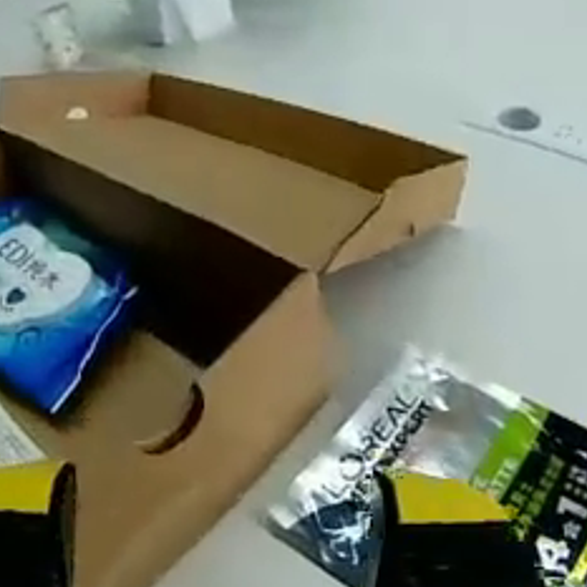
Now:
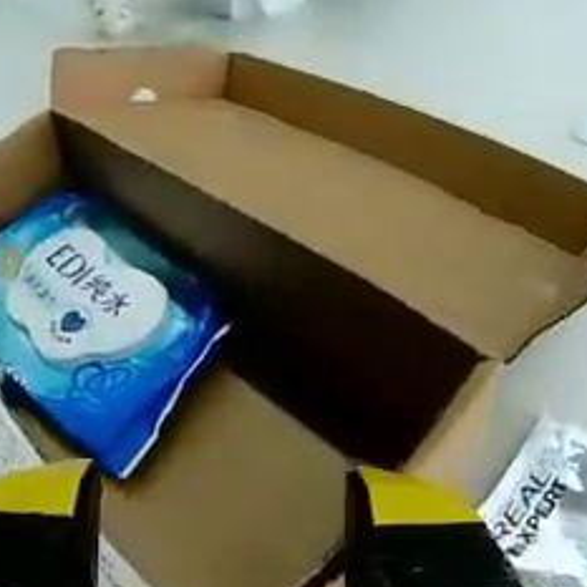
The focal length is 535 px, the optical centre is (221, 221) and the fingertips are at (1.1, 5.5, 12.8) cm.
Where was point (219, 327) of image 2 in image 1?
[128, 290]
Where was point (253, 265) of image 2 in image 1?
[157, 240]
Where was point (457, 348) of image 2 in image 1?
[282, 267]
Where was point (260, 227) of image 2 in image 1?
[162, 206]
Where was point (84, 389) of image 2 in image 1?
[23, 347]
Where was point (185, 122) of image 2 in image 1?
[109, 132]
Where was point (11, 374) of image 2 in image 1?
out of view
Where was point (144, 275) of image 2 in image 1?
[73, 256]
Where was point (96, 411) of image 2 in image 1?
[32, 363]
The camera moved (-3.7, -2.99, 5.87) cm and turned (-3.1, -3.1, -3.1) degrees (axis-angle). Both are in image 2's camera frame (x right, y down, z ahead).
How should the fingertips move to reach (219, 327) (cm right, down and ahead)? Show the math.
In image 1: (128, 290)
Lens distortion: small
Without the rotation = (128, 290) rotated by (3.1, 3.1, 3.1) degrees = (155, 256)
Parallax in y = 256 − 327 = -71 px
Pixels from centre = 256 − 221 = 35 px
Depth = (focal length × move down − pixels from centre × move ahead) / parallax = (535 × (-2.99) − 35 × 5.87) / (-71) = (-1599.65 − 205.45) / (-71) = -1805.1 / (-71) = 25.4 cm
Right of the camera = (x − centre x) × depth / focal length = (219 − 221) × 25.4 / 535 = -0.1 cm
Down from the camera = (y − centre y) × depth / focal length = (327 − 221) × 25.4 / 535 = 5.0 cm
From the fingertips = (right, down, depth) − fingertips = (-0.1, 5.0, 25.4) − (1.1, 5.5, 12.8) = (-1.2, -0.5, 12.6) cm
Between the fingers? no
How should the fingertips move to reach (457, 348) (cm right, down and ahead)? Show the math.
In image 1: (282, 267)
Lens distortion: too large to triangulate
Estimated depth ≈ 14.9 cm
Right of the camera ≈ 7.2 cm
Down from the camera ≈ 3.9 cm
From the fingertips = (right, down, depth) − fingertips = (7.2, 3.9, 14.9) − (1.1, 5.5, 12.8) = (6.1, -1.6, 2.1) cm
Between the fingers? no
